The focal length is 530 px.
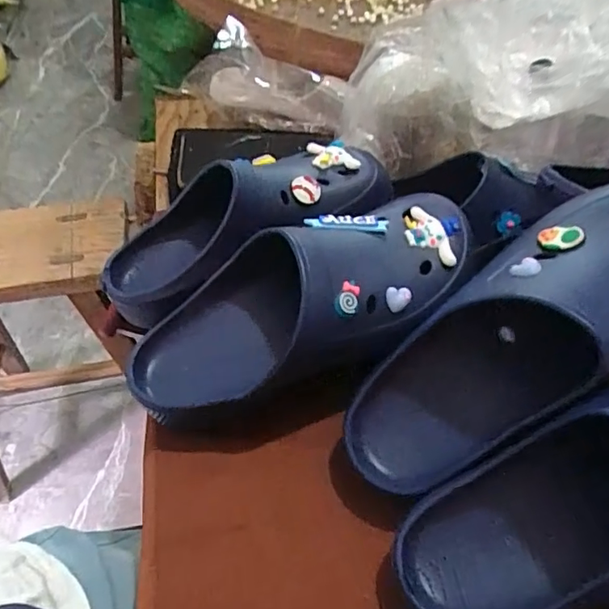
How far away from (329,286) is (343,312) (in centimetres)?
2.1

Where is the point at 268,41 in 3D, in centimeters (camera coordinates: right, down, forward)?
(-4.5, -32.9, 65.7)

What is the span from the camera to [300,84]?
23.68 inches

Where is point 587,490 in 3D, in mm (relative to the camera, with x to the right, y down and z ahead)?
(178, 117, 332)

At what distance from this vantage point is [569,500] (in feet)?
1.102

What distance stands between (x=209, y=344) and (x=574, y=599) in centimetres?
29.1

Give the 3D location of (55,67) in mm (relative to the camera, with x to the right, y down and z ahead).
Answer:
(-1146, -1091, 2413)

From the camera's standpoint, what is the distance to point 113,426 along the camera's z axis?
1.123 metres

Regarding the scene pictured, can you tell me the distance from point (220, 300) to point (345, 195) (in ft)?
0.462

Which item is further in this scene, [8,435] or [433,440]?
[8,435]

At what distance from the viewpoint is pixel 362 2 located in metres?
0.903

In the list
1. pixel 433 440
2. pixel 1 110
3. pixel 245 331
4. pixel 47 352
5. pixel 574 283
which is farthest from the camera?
pixel 1 110

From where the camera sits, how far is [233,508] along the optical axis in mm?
391

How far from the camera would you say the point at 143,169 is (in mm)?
693

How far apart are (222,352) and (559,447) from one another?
9.87 inches

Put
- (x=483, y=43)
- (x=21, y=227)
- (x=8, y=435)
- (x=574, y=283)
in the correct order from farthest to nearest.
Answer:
(x=8, y=435) > (x=21, y=227) > (x=483, y=43) > (x=574, y=283)

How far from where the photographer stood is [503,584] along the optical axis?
0.309 m

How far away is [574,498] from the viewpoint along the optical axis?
1.100 ft

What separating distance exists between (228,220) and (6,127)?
208.4 centimetres

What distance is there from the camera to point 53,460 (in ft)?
3.574

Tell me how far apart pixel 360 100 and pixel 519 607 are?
0.439 metres

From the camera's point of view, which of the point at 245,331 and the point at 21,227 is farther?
the point at 21,227
